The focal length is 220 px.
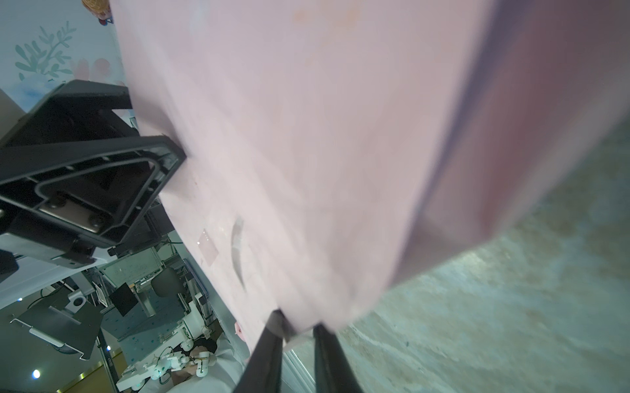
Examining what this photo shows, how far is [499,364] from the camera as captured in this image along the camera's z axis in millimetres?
112

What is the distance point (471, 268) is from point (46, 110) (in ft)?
0.794

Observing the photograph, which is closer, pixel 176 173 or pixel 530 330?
pixel 530 330

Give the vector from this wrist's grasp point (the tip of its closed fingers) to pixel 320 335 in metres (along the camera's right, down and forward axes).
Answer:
(0.009, -0.005, -0.018)

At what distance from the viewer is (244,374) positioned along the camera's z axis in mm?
65

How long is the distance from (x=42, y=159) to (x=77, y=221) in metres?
0.036

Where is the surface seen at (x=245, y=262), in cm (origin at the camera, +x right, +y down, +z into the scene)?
(-2.8, 3.2, 11.5)

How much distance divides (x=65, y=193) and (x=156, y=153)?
0.175 feet

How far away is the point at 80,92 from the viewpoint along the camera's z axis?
0.132 m

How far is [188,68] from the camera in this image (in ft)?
0.235

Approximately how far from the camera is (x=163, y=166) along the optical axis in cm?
12.1

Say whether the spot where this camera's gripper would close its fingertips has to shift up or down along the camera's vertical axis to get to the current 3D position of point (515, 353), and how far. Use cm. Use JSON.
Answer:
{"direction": "down", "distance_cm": 1.9}

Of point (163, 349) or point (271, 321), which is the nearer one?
point (271, 321)

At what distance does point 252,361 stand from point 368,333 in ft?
0.482

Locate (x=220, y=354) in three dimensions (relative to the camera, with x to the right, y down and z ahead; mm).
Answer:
(-340, 653, 970)

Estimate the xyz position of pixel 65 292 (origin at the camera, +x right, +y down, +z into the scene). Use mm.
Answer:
(-754, 293, 713)

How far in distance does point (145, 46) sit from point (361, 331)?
22.2 cm

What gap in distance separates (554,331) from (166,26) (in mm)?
178

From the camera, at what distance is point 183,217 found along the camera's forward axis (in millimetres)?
154

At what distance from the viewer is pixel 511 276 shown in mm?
93

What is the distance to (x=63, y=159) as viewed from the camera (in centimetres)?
10.2

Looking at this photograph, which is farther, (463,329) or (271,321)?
(463,329)

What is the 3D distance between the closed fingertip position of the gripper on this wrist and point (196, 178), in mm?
85

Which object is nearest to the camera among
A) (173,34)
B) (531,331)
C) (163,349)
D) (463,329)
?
(173,34)

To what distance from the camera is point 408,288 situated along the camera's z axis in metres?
0.135

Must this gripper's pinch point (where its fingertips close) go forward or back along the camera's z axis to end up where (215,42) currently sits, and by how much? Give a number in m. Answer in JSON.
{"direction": "back", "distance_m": 0.044}

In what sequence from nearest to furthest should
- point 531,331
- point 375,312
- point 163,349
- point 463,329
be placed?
point 531,331, point 463,329, point 375,312, point 163,349
